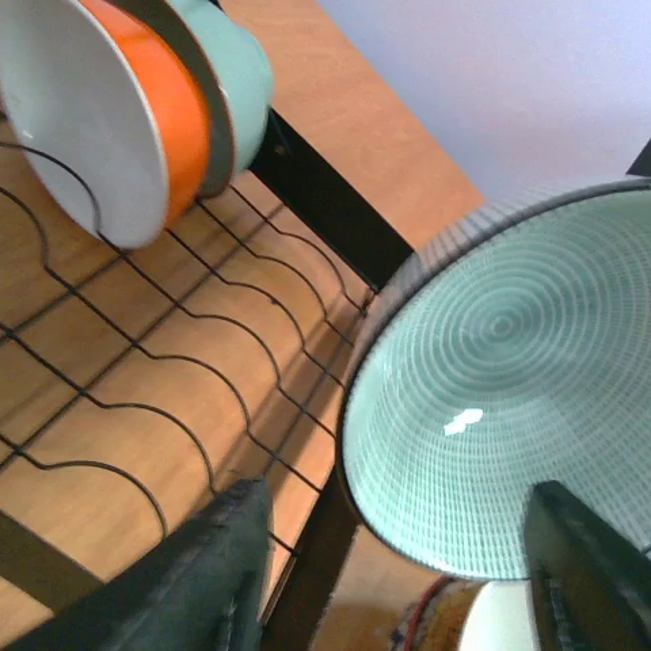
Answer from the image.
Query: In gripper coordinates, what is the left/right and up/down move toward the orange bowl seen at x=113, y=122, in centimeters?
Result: left by 13.0 cm, up by 4.9 cm
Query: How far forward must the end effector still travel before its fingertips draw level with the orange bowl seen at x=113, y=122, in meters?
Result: 0.181 m
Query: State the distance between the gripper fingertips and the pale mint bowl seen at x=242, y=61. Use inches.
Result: 10.4 in
